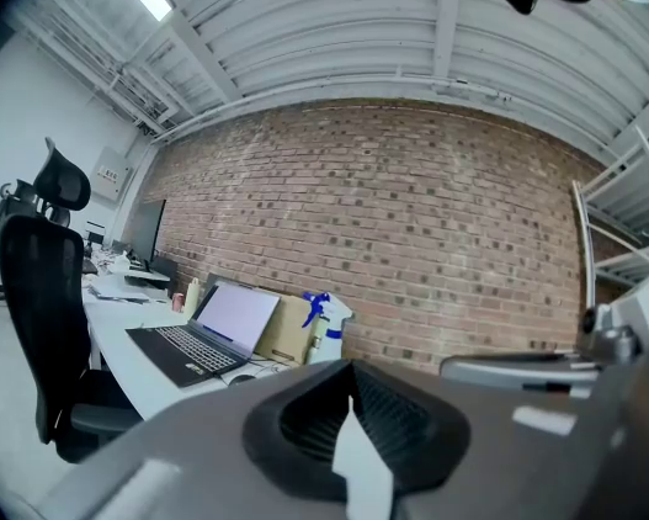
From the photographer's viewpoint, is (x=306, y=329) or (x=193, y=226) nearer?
(x=306, y=329)

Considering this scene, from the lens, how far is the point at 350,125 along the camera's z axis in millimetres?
1095

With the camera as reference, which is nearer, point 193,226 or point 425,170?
point 425,170

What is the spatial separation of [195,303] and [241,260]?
35.0 centimetres

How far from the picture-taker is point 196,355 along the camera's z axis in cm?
45.9

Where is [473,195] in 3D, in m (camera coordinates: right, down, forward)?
(0.775, -0.353, 0.777)

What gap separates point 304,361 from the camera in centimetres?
58.7

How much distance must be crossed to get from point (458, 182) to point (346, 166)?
0.633 m

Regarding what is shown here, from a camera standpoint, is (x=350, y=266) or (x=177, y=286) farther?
(x=177, y=286)

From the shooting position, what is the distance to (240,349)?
556 mm

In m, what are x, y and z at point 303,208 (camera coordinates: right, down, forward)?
(-0.118, -0.284, 1.017)

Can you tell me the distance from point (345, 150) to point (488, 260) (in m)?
0.999

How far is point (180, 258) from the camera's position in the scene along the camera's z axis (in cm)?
123.0

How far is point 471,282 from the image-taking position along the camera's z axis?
69.6cm

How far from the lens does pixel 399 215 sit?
86.4cm

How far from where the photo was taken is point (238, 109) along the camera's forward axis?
58.93 inches

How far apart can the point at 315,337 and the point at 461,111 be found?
1684mm

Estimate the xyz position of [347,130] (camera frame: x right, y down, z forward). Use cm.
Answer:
(13.8, -86.3, 108.7)

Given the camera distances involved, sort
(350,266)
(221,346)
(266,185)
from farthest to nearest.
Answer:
(266,185) → (350,266) → (221,346)

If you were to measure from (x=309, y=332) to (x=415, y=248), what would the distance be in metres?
0.598

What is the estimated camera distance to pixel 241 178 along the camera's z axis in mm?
1227

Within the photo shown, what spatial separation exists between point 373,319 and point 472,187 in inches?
34.38

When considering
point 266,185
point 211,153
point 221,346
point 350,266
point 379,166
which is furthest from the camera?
point 211,153
